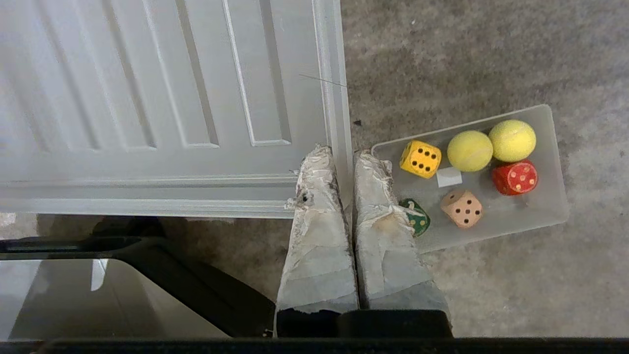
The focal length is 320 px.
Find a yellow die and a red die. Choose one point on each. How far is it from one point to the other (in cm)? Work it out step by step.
Yellow die: at (420, 160), depth ≈ 50.1 cm
Red die: at (514, 177), depth ≈ 49.9 cm
Offset across the image ≈ 15.2 cm
Depth offset = 50.1 - 49.9 = 0.2 cm
Straight-line distance = √(offset across the image² + depth offset²) = √(15.2² + 0.2²) = 15.2 cm
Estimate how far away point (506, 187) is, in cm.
50.9
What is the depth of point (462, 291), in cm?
57.9
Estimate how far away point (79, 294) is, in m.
0.343
